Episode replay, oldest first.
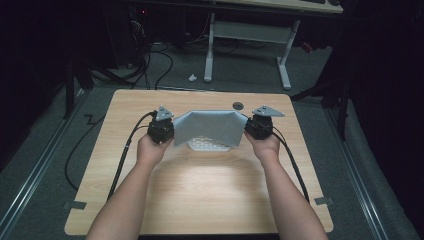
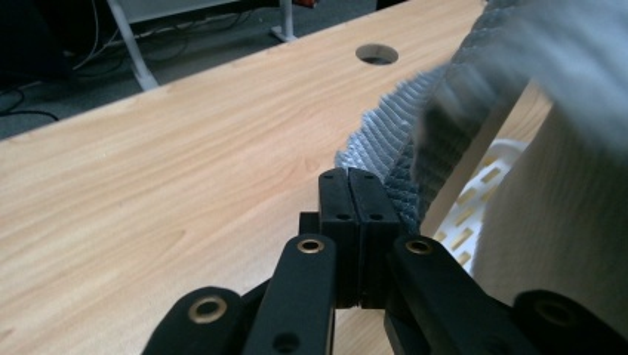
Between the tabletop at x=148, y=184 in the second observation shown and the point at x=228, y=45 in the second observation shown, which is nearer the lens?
The tabletop at x=148, y=184 in the second observation shown
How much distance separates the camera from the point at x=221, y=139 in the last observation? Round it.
0.27 m
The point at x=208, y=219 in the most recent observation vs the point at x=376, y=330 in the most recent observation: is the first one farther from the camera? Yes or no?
Yes
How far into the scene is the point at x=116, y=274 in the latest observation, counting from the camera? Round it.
0.19 m
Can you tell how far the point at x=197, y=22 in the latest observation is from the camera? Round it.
1.75 m
